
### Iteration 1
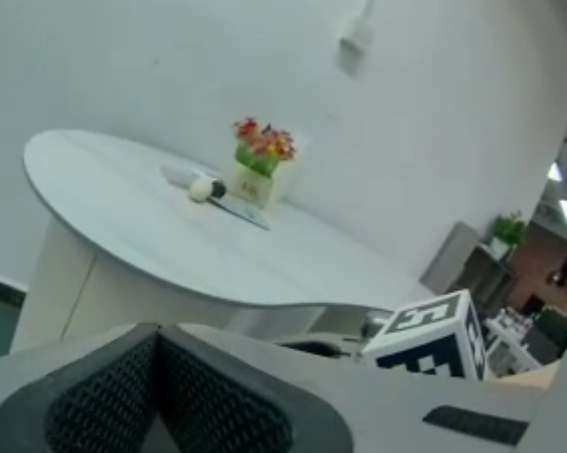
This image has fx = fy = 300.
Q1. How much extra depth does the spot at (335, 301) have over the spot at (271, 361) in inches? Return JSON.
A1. {"value_in": 15.5}

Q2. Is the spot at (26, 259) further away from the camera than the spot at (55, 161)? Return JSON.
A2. {"value": true}


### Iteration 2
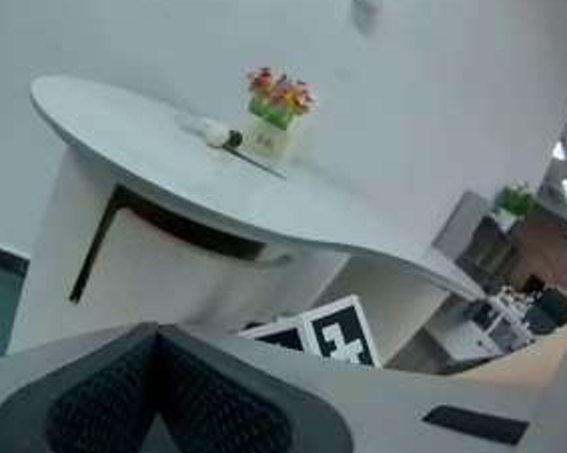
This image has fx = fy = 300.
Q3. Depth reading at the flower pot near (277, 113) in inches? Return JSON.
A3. {"value_in": 25.7}

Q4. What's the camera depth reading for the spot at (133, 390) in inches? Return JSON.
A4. {"value_in": 3.4}

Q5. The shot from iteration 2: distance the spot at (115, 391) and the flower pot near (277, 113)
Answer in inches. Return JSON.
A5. {"value_in": 25.6}

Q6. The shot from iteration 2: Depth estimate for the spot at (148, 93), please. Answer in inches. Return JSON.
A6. {"value_in": 26.8}

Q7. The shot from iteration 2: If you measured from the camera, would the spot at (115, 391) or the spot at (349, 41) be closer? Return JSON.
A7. {"value": "spot at (115, 391)"}

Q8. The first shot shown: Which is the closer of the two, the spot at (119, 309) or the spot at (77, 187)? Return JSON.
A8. {"value": "spot at (77, 187)"}

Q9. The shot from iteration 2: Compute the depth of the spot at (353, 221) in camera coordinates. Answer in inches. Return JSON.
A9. {"value_in": 24.4}

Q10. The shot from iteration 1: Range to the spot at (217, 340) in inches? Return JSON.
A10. {"value_in": 4.2}

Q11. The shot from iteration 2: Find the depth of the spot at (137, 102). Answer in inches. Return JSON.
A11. {"value_in": 20.0}

